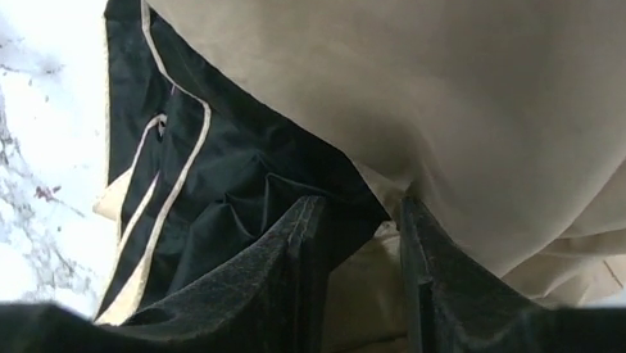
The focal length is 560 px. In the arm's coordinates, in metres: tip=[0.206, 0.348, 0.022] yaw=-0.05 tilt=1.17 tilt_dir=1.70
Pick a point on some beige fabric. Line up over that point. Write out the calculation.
Beige fabric: at (585, 22)
Going straight down, the gripper lands at: (363, 211)
Error right in the picture ≈ 0.061 m
Error up in the picture ≈ 0.036 m
Picture right, in the arm's axes = (cos(yaw), sin(yaw)) = (cos(-0.05), sin(-0.05)) = (0.999, -0.050)
Picture up, in the arm's axes = (-sin(yaw), cos(yaw)) = (0.050, 0.999)
Move = error right * picture right + error up * picture up = 0.061 * (0.999, -0.050) + 0.036 * (0.050, 0.999) = (0.063, 0.033) m
New position = tip + move = (0.206, 0.348) + (0.063, 0.033) = (0.269, 0.381) m
Length of the move = sqrt(0.063^2 + 0.033^2) = 0.071 m
Already lined up (within 0.02 m)? 0.071 >= 0.02, so no
